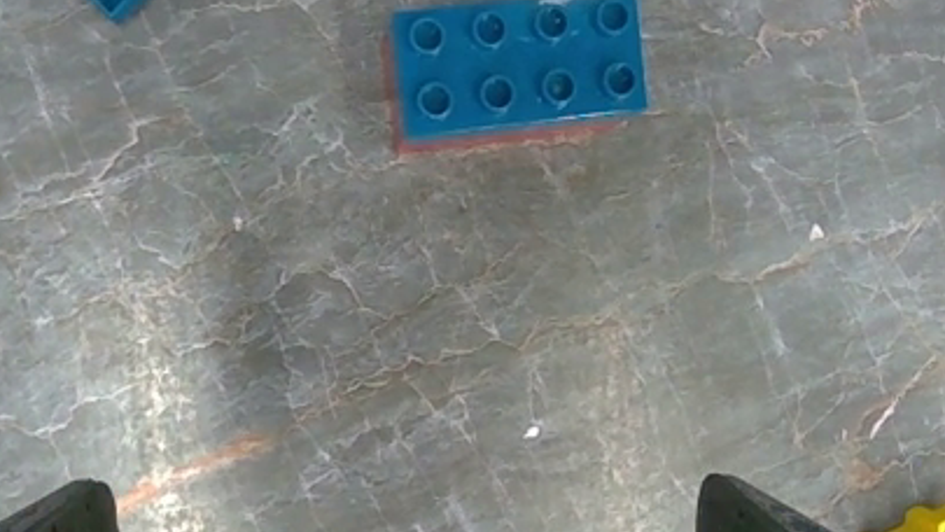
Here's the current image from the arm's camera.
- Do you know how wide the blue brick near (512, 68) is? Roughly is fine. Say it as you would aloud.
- three centimetres
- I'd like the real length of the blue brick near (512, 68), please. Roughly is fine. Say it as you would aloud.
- six centimetres
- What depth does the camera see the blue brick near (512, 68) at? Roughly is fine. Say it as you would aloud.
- twenty-six centimetres
